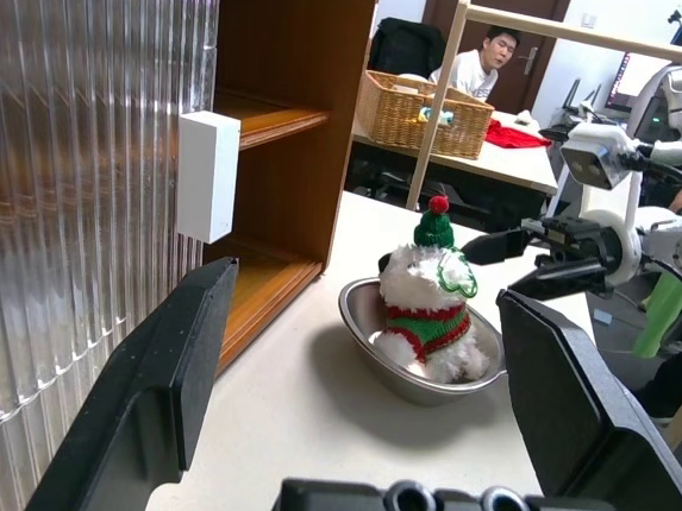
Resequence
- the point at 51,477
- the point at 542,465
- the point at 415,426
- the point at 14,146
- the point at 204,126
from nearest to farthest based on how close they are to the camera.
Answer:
the point at 51,477 < the point at 542,465 < the point at 14,146 < the point at 204,126 < the point at 415,426

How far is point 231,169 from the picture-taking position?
211mm

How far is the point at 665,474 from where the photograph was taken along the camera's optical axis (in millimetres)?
63

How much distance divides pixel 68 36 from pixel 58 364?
0.11m

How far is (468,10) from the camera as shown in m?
0.82

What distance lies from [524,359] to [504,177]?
105.0cm

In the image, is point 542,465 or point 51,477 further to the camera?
point 542,465

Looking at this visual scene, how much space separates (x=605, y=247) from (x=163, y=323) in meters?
0.35

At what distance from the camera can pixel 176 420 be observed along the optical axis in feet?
0.23

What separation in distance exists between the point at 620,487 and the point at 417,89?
4.300 feet

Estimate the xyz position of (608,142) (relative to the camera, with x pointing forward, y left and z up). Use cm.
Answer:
(33.1, -19.1, 8.1)

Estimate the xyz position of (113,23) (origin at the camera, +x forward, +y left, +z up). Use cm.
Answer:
(14.7, 7.2, 7.4)

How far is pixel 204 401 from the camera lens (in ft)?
0.28

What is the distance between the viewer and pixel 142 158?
0.18 m

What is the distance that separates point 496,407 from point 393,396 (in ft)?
0.27

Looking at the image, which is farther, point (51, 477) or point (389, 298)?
point (389, 298)

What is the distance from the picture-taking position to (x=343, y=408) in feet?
1.10

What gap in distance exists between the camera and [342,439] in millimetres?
311

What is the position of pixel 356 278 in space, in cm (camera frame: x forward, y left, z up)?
(49.6, -1.6, -2.4)

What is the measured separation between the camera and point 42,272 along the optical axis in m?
0.15

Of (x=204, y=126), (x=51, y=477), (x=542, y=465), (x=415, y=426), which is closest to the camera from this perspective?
(x=51, y=477)

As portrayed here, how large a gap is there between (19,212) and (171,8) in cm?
9.1

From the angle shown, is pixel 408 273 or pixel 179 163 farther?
pixel 408 273
